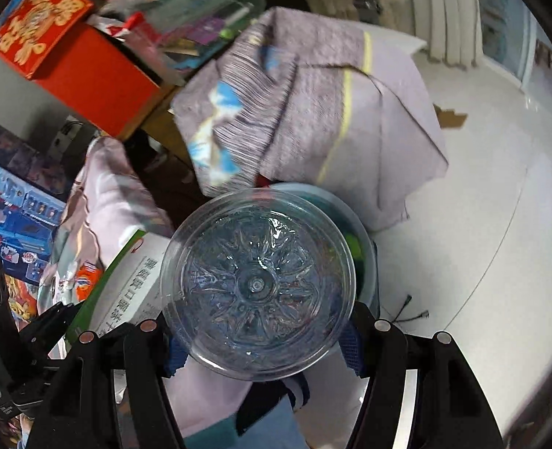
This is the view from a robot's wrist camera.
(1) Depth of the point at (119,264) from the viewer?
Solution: 17.6 cm
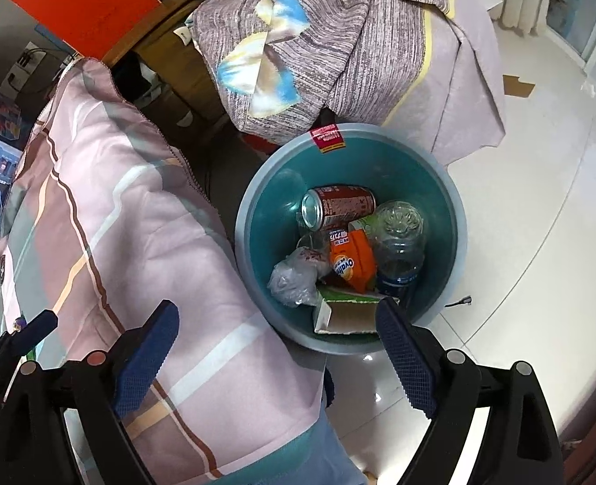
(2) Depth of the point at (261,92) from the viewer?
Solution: 25.7 cm
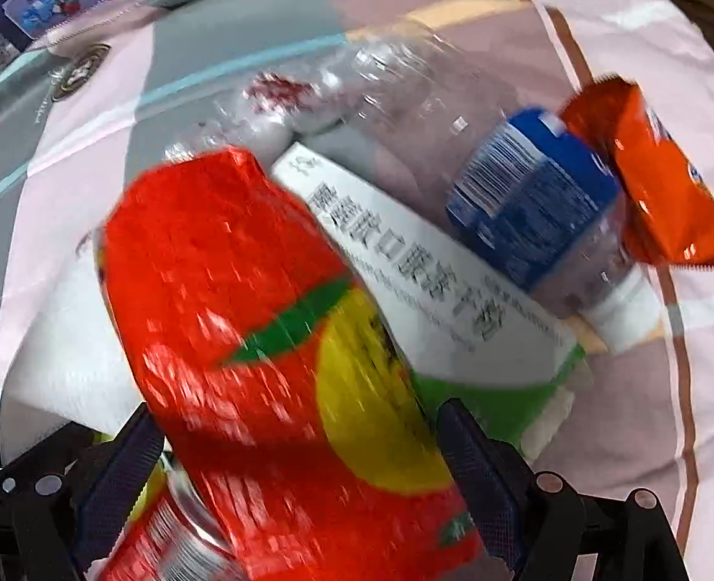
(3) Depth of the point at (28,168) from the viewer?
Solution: 23.9 cm
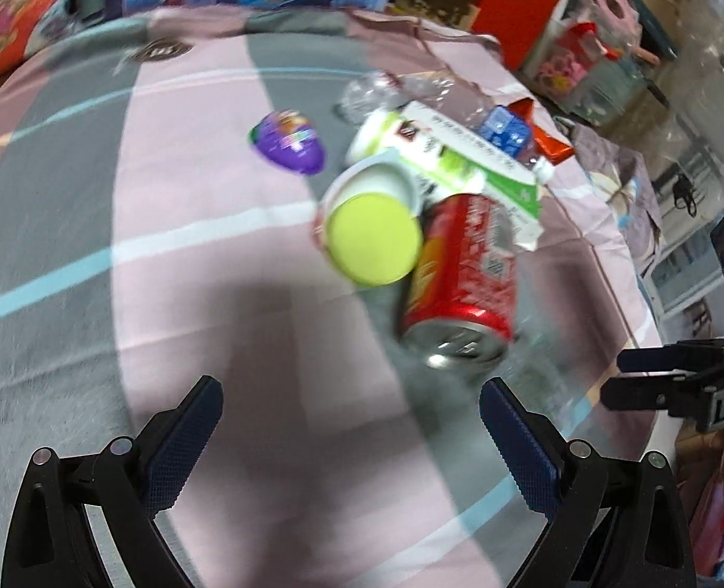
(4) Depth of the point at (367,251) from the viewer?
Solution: 17.7 cm
